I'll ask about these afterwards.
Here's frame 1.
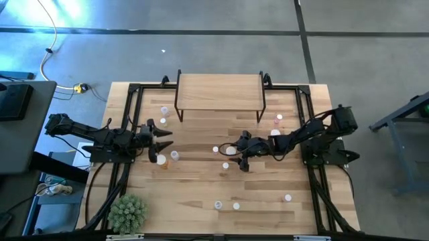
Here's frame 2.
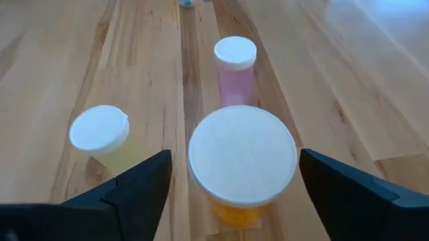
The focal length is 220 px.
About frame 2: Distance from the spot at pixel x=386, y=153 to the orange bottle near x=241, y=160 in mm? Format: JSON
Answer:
{"value_mm": 133}
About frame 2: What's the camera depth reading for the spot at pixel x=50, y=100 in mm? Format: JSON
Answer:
{"value_mm": 198}
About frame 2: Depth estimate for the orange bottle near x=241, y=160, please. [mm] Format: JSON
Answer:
{"value_mm": 85}
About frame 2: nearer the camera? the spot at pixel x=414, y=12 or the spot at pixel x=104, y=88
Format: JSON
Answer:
{"value": "spot at pixel x=104, y=88"}
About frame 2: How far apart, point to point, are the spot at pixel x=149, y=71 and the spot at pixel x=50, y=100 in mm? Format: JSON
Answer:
{"value_mm": 93}
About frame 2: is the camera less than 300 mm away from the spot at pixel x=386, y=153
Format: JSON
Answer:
{"value": true}
